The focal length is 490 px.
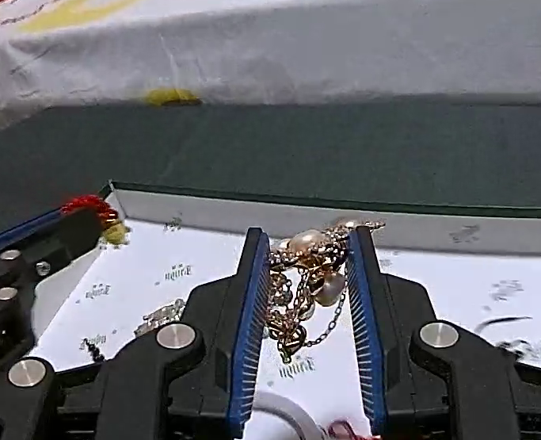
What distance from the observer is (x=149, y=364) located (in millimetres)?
76

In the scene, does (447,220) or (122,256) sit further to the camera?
(122,256)

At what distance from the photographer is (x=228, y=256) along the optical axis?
1.040 feet

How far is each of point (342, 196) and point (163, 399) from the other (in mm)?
302

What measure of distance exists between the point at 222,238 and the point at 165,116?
9.83 inches

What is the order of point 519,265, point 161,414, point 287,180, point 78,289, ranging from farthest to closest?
point 287,180 → point 78,289 → point 519,265 → point 161,414

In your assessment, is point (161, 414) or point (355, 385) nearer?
point (161, 414)

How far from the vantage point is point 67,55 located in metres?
0.617

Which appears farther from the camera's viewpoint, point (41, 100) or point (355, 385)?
point (41, 100)

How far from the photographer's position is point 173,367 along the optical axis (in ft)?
0.255

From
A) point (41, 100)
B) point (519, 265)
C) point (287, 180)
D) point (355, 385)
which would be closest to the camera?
point (355, 385)

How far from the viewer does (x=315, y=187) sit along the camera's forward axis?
0.375 m

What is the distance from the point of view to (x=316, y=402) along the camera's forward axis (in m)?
0.229

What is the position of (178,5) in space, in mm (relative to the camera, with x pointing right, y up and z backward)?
(-119, 263, -561)

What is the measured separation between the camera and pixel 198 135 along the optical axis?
1.566 feet

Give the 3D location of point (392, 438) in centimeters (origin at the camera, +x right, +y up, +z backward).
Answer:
(1.8, -3.5, -7.0)

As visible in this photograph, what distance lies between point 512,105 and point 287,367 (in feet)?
1.024

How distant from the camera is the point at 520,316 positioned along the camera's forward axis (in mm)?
229

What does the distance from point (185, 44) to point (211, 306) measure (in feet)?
1.621

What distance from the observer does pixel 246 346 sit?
8.4 cm

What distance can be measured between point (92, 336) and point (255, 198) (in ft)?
0.451

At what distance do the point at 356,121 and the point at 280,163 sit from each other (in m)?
0.084

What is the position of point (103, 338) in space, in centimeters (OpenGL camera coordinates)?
(-10.3, -7.7, -28.6)
